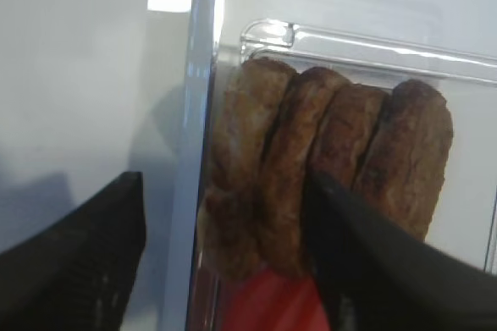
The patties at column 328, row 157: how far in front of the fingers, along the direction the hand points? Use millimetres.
30 mm
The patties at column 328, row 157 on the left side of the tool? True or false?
false
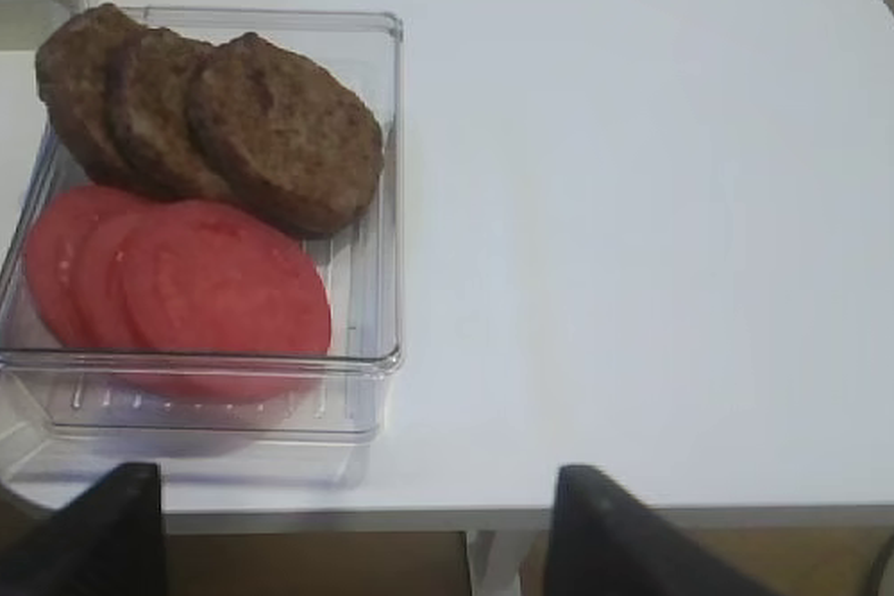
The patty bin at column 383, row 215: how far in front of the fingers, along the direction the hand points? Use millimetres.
266 mm
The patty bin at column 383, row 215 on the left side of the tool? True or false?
false
